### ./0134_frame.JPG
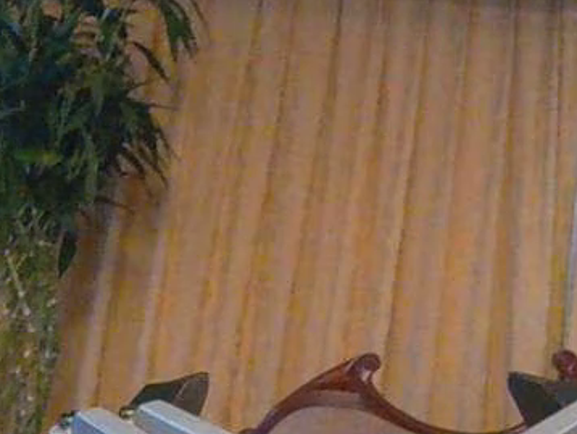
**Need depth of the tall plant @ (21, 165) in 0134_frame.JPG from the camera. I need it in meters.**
1.77 m

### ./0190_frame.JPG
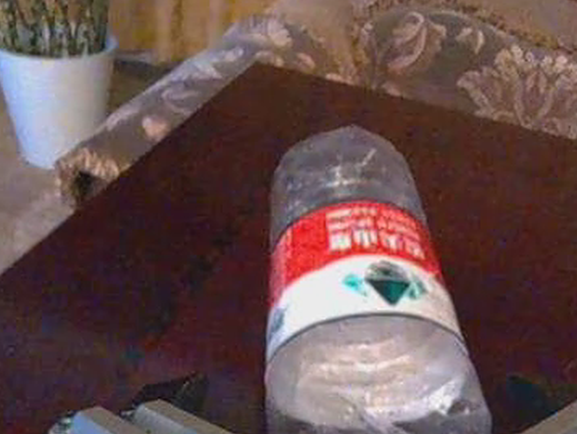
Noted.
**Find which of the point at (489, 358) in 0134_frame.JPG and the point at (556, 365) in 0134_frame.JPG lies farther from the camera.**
the point at (489, 358) in 0134_frame.JPG

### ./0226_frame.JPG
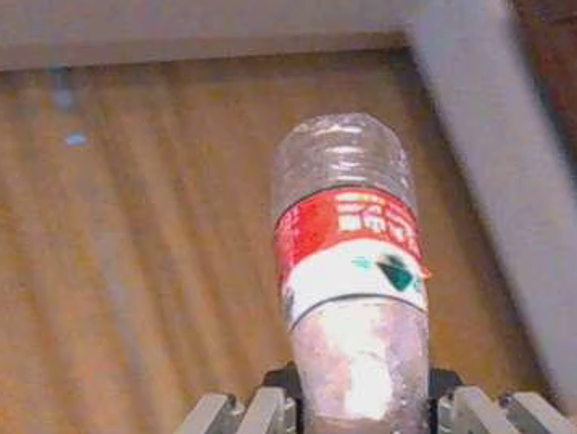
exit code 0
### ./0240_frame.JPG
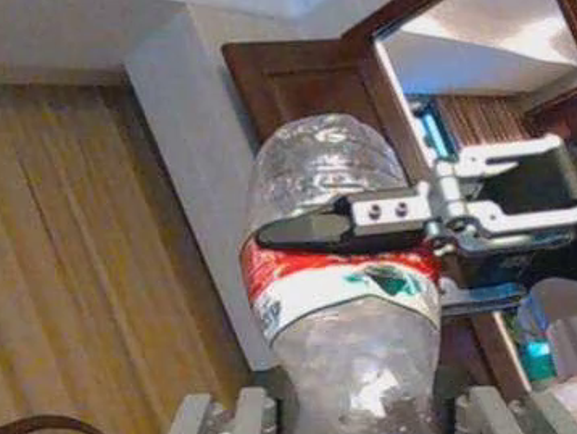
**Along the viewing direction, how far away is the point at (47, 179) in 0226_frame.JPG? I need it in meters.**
1.77 m

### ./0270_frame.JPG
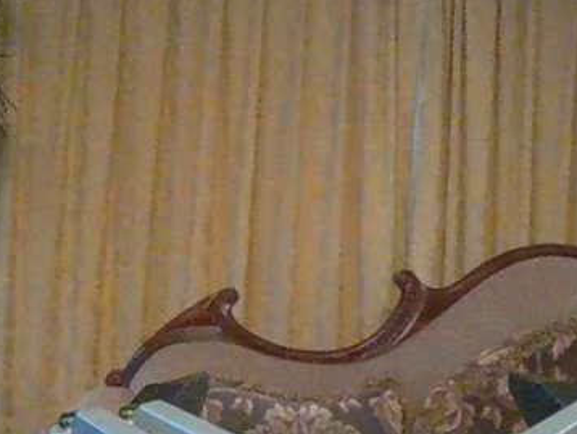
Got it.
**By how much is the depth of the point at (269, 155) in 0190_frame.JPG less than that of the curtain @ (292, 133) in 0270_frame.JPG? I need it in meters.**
2.09 m

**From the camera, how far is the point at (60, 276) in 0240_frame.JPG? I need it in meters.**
2.45 m

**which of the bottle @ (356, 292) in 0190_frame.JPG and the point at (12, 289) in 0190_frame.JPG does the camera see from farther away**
the point at (12, 289) in 0190_frame.JPG

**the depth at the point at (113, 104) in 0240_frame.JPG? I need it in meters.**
2.97 m

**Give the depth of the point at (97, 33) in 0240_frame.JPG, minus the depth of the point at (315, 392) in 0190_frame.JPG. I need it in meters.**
2.16 m

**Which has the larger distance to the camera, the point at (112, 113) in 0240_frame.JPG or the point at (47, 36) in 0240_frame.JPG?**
the point at (112, 113) in 0240_frame.JPG

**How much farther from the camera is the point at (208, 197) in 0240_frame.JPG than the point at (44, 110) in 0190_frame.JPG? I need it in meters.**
0.68 m

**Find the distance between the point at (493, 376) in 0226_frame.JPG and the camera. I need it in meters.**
2.21 m

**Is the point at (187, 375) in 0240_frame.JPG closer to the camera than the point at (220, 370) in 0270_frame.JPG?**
no

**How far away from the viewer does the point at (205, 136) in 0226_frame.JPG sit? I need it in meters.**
2.04 m

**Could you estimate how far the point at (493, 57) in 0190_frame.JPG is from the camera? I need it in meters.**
1.29 m

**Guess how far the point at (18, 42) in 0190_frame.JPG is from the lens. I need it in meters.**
1.75 m

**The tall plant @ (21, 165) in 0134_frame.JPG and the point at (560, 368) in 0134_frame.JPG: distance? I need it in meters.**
1.59 m

